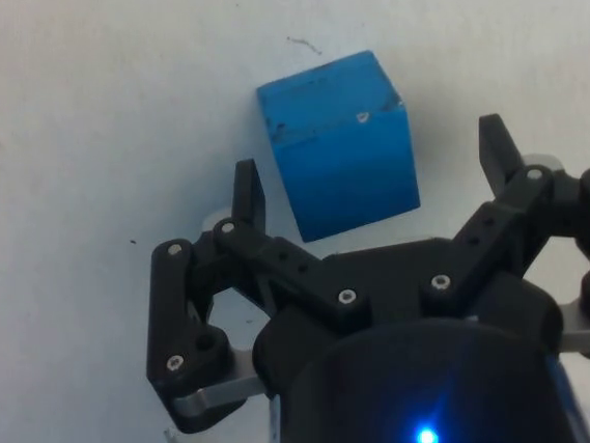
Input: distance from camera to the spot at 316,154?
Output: It's roughly 9.0 inches from the lens.
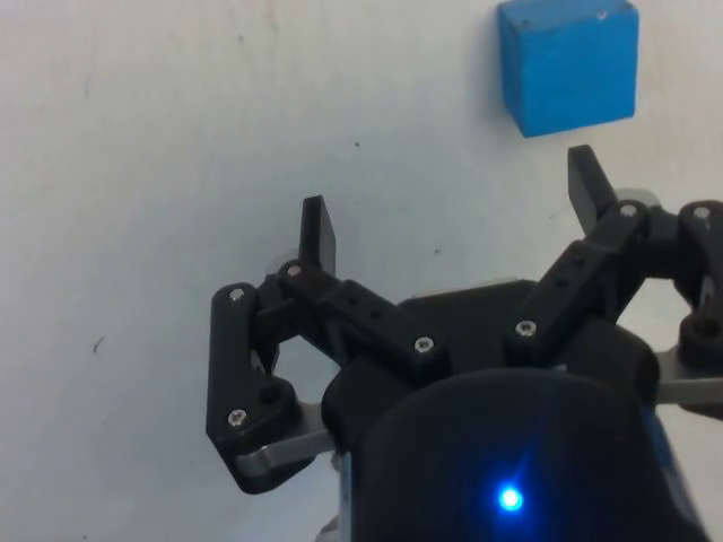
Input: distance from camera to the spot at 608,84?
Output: It's roughly 11.9 inches from the lens.
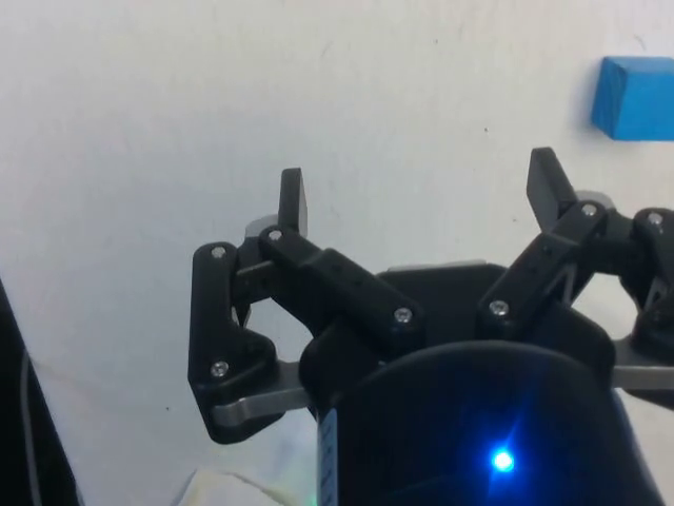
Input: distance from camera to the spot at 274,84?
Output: It's roughly 19.2 inches from the lens.
